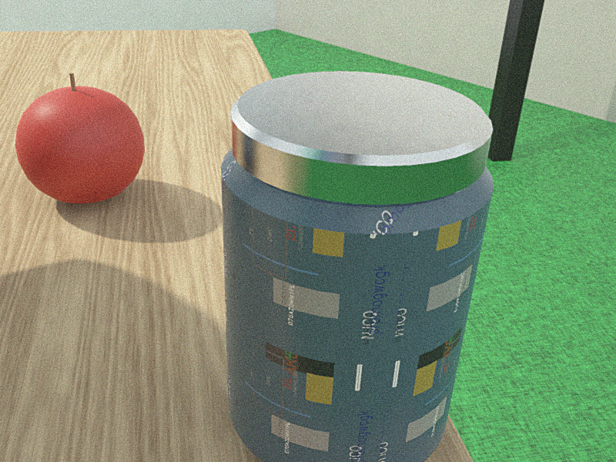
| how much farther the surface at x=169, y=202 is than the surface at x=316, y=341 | 21.6 centimeters. |
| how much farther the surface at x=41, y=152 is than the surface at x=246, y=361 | 14.7 centimeters. |
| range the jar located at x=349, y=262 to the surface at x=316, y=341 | 3.0 centimeters. |
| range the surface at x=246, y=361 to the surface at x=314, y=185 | 7.2 centimeters. |
